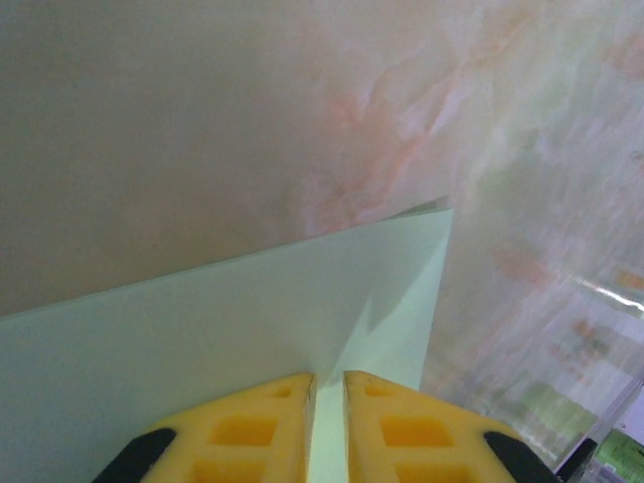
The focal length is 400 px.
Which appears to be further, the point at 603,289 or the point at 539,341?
the point at 603,289

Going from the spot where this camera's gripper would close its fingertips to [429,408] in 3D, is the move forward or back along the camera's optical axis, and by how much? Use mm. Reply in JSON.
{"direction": "back", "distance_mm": 24}

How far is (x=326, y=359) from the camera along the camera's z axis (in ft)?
0.30

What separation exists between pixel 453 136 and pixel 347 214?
0.03 metres

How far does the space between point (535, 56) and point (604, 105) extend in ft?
0.18

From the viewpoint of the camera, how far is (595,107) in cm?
12.8

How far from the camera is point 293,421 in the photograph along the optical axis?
0.07 m

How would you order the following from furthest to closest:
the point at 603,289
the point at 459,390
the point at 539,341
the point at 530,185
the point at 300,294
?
1. the point at 603,289
2. the point at 539,341
3. the point at 459,390
4. the point at 530,185
5. the point at 300,294

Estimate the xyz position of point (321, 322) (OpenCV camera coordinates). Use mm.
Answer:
(0, 18, 85)

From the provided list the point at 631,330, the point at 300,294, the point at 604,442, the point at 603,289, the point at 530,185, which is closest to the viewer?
the point at 300,294

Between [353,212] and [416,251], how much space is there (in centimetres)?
2.5

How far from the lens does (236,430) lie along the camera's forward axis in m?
0.07

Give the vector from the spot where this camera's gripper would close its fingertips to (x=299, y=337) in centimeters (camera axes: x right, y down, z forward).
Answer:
(-0.6, -1.0, -1.2)

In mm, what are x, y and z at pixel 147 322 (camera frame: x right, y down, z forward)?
(-27, 13, 61)

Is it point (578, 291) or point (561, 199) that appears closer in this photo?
point (561, 199)

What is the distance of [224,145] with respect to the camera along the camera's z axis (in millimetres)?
58

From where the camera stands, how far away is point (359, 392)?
0.08m

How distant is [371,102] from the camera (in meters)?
0.07

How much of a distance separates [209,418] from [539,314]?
15.7 cm

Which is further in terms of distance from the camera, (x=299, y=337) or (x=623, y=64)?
(x=623, y=64)

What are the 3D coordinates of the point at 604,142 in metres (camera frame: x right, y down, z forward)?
(0.103, -0.036, 0.143)

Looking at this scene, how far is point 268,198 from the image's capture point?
6.6 cm

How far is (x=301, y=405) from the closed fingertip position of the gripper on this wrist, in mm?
23

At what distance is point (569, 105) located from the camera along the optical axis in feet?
0.38

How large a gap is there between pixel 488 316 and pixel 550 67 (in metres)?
0.08

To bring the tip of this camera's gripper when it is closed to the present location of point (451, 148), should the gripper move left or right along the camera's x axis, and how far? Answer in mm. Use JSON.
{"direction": "right", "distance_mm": 29}
